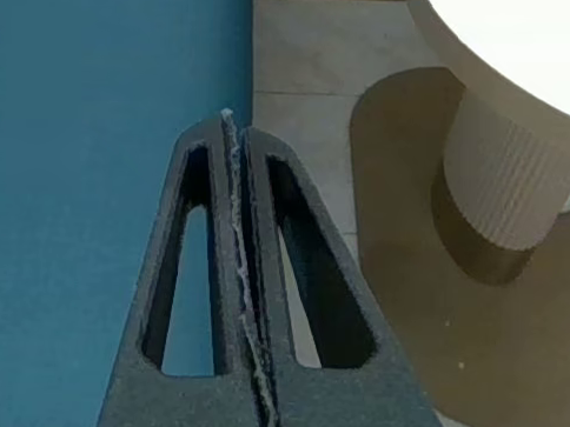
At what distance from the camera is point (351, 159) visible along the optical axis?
53.96 inches

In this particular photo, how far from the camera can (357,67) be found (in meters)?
1.57

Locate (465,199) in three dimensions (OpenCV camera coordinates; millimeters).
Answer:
(257, -23, 1173)

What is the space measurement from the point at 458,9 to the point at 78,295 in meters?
0.38

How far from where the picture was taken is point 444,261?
1.24m

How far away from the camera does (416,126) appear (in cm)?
142.3

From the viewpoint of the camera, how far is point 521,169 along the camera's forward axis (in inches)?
41.41

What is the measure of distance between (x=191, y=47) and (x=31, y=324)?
0.38 metres

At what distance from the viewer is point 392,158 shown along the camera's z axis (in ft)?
4.49

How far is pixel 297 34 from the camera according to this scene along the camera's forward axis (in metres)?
1.62

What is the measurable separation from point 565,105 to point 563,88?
0.01 m

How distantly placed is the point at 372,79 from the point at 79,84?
2.785 feet

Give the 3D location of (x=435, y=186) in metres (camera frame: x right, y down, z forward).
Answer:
(0.240, -0.047, 1.315)

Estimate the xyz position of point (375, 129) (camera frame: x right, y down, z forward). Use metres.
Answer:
(0.156, -0.152, 1.410)

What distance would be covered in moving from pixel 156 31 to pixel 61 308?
38.0cm

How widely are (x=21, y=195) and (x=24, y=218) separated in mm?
27

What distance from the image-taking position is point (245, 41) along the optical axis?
90.3 cm

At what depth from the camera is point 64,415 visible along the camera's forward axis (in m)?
0.58
